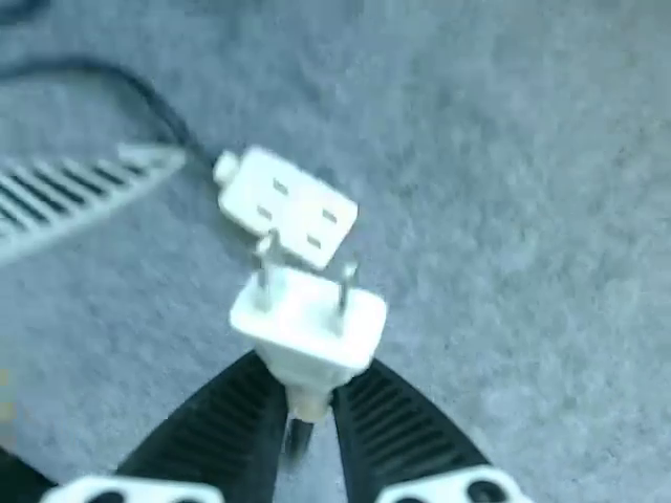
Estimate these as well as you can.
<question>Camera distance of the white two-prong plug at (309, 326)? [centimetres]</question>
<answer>It's roughly 9.8 cm from the lens.</answer>
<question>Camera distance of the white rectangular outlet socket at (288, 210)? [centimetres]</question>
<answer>It's roughly 18.5 cm from the lens.</answer>
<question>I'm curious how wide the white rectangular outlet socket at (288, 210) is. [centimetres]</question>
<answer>3.1 cm or so.</answer>
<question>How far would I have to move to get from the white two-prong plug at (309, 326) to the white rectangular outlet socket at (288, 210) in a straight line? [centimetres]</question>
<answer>Close to 9.4 cm.</answer>
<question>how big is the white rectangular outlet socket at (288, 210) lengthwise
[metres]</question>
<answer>Best guess, 0.060 m.</answer>
